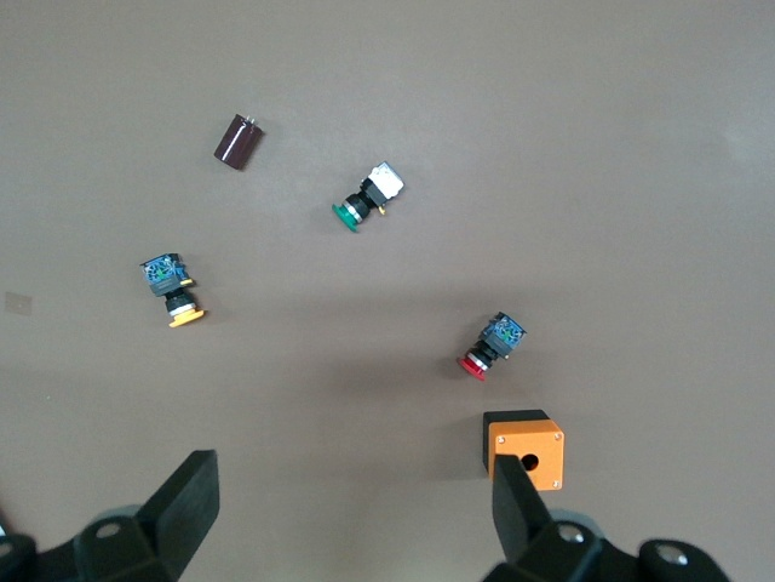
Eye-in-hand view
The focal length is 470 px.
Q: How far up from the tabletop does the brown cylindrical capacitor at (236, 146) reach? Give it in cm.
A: Approx. 2.7 centimeters.
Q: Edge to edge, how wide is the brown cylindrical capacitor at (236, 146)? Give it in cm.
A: Approx. 3.0 centimeters.
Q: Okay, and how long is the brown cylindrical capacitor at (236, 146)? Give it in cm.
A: Approx. 5.5 centimeters.
